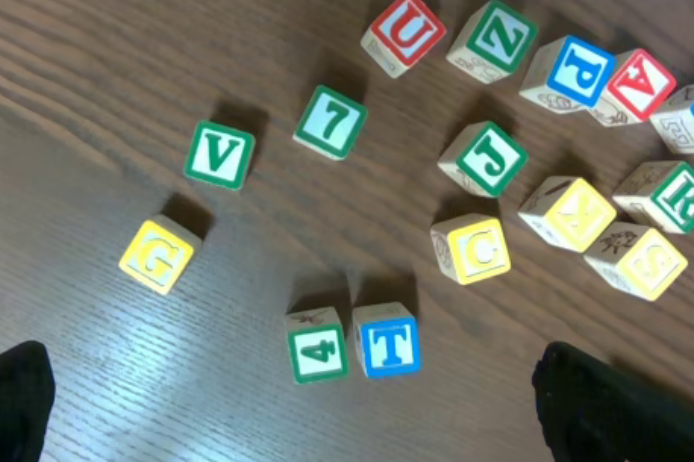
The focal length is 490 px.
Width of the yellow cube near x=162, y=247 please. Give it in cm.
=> 3.0 cm
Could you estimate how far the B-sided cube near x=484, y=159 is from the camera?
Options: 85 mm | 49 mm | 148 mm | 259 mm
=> 259 mm
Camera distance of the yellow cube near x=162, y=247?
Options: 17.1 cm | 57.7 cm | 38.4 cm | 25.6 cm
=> 25.6 cm
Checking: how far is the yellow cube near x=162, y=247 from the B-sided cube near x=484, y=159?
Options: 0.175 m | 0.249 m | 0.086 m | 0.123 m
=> 0.175 m
